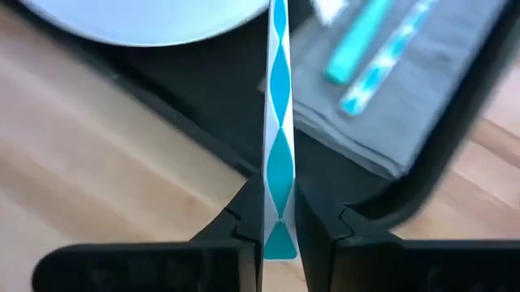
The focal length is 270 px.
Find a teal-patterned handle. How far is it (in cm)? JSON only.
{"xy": [279, 113], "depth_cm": 11.1}
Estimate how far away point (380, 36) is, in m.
0.211
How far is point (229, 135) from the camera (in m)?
0.218
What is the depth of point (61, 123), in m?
0.216
